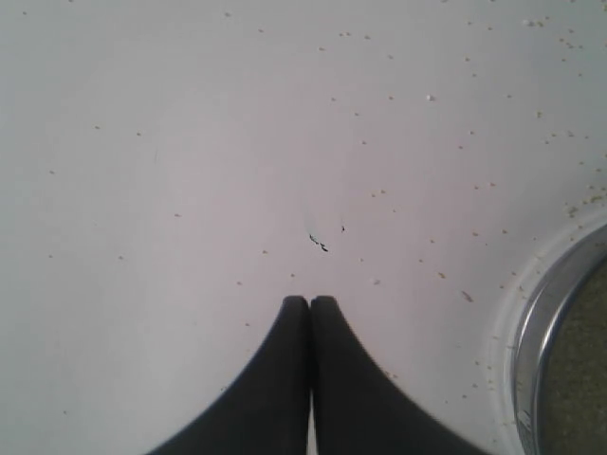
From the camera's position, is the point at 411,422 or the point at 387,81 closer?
the point at 411,422

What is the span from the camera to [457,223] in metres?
0.266

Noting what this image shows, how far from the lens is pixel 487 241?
0.265 meters

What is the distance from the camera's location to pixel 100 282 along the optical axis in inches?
11.01

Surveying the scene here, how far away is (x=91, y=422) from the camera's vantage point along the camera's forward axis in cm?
27.9

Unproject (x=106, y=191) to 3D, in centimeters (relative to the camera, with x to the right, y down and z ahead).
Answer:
(-11.6, -0.9, 28.0)

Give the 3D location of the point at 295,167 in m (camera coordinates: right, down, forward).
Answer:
(-0.004, -0.023, 0.273)

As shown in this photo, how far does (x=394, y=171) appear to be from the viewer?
27.0 centimetres

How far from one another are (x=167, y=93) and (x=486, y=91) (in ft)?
0.607

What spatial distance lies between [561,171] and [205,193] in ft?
0.664

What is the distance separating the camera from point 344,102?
0.894 feet

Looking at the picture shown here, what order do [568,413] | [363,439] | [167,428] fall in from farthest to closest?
[167,428] → [568,413] → [363,439]

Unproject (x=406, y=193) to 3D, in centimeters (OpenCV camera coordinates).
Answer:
(6.0, -0.7, 26.9)

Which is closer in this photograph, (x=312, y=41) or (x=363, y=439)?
(x=363, y=439)

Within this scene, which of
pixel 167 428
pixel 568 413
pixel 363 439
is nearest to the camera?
pixel 363 439

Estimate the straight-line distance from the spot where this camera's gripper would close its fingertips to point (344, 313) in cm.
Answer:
15.5

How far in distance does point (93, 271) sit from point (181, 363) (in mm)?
76

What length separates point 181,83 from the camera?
27.9 cm

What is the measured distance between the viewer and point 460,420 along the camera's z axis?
264 mm

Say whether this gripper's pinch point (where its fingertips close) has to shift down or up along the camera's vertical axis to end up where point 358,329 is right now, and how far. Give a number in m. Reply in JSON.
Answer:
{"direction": "down", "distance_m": 0.039}

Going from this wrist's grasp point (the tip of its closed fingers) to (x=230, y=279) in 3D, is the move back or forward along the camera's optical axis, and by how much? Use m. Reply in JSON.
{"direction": "forward", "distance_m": 0.155}

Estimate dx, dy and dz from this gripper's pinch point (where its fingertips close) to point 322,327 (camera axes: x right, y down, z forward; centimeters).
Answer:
(0.3, -0.7, -2.3)

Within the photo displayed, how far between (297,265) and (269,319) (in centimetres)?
3.5

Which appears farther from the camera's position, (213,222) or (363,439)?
(213,222)

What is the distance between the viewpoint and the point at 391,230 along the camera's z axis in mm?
269

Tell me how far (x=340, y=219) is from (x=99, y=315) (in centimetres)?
15.4
